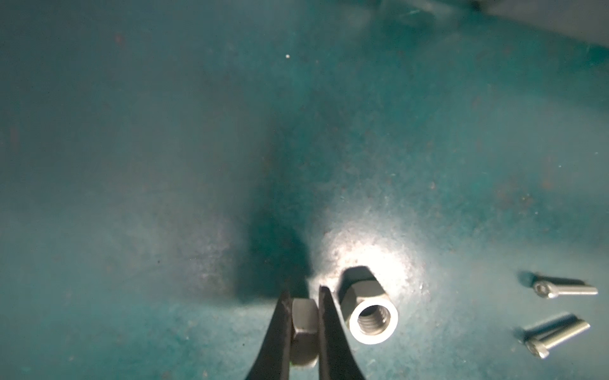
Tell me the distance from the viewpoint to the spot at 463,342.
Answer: 12.0 cm
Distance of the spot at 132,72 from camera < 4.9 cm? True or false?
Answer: false
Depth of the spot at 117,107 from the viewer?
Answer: 8.7 cm
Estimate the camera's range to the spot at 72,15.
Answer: 8.1 cm
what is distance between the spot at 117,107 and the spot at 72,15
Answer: 3.3 cm
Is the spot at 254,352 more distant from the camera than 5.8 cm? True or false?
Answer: true
